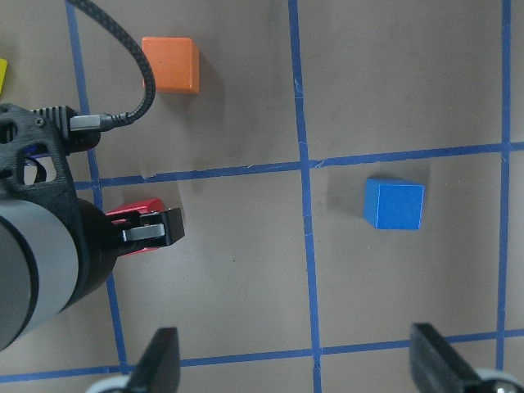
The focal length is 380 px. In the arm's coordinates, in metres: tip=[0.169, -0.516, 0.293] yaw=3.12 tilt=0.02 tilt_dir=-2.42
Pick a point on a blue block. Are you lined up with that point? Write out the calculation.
Blue block: at (394, 200)
Going straight down, the gripper lands at: (271, 220)
Offset right in the image ~ 0.128 m
Offset up in the image ~ 0.026 m
Image right, in the arm's axes = (cos(yaw), sin(yaw)) = (cos(3.12), sin(3.12)) = (-1.000, 0.022)
Image up, in the arm's axes = (-sin(yaw), cos(yaw)) = (-0.022, -1.000)
Move = offset right * image right + offset up * image up = 0.128 * (-1.000, 0.022) + 0.026 * (-0.022, -1.000) = (-0.129, -0.023) m
Goal = tip + move = (0.169, -0.516) + (-0.129, -0.023) = (0.040, -0.539) m
Length of the move = sqrt((-0.129)**2 + (-0.023)**2) = 0.131 m
Lined up (within 0.02 m)? 0.131 >= 0.02, so no
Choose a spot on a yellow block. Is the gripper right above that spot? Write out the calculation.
Yellow block: at (2, 61)
Going straight down, the gripper lands at: (271, 220)
Offset right in the image ~ -0.289 m
Offset up in the image ~ 0.187 m
Image right, in the arm's axes = (cos(yaw), sin(yaw)) = (cos(3.12), sin(3.12)) = (-1.000, 0.022)
Image up, in the arm's axes = (-sin(yaw), cos(yaw)) = (-0.022, -1.000)
Move = offset right * image right + offset up * image up = -0.289 * (-1.000, 0.022) + 0.187 * (-0.022, -1.000) = (0.285, -0.193) m
Goal = tip + move = (0.169, -0.516) + (0.285, -0.193) = (0.454, -0.709) m
Length of the move = sqrt(0.285**2 + (-0.193)**2) = 0.344 m
Lined up (within 0.02 m)? 0.344 >= 0.02, so no
